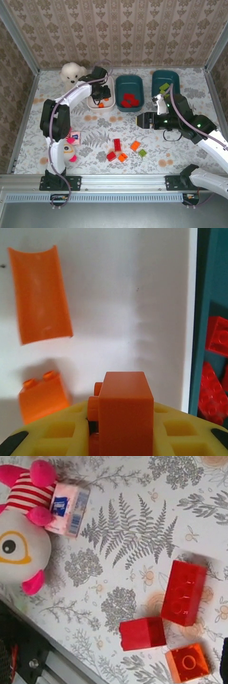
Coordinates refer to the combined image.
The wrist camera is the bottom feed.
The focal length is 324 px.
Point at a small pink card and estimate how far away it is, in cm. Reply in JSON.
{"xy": [69, 508], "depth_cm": 46.6}
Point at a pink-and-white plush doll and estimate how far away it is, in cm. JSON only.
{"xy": [18, 539], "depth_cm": 46.5}
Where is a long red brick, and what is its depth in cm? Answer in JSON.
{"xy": [184, 591], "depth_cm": 33.5}
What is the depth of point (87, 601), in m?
0.45
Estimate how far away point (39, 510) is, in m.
0.47
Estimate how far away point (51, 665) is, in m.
0.47
